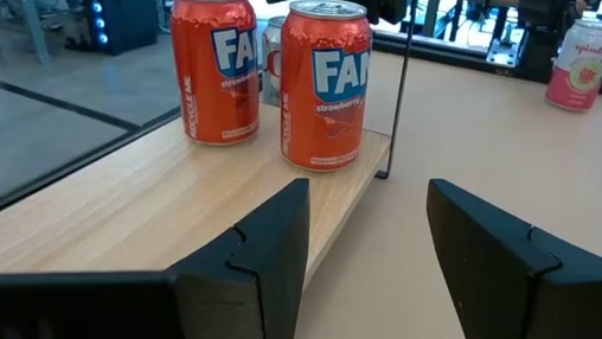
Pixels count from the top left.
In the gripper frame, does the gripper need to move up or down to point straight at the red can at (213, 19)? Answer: up
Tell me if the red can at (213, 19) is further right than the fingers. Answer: nope
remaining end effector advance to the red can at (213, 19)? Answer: 19.4 cm
